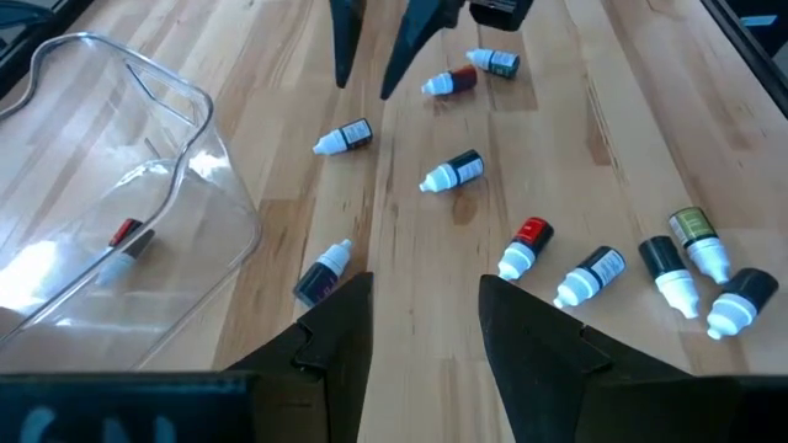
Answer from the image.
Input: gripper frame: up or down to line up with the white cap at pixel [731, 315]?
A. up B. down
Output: B. down
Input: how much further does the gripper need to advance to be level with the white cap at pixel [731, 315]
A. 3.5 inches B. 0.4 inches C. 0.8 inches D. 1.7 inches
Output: A. 3.5 inches
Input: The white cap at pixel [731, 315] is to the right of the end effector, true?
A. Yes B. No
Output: A. Yes
